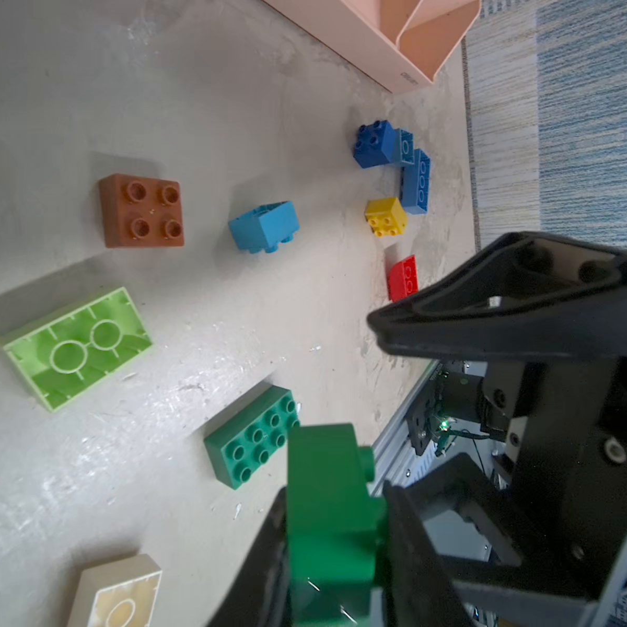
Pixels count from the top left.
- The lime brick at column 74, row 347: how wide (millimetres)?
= 30
